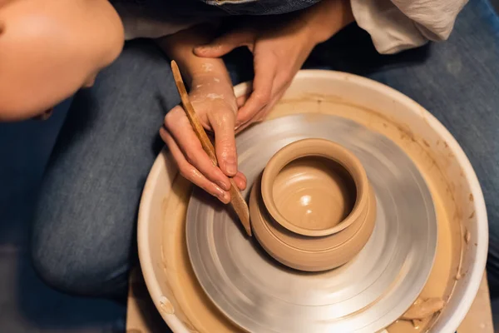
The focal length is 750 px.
The pointed wooden tool seen at (209, 148) is at a depth of 786 millimeters.
The camera depth at the spinning clay vessel is 811 millimeters.
The real-world distance between the point at (493, 206) and the pointed wooden tool seen at (209, 148) is approximately 341 millimeters.
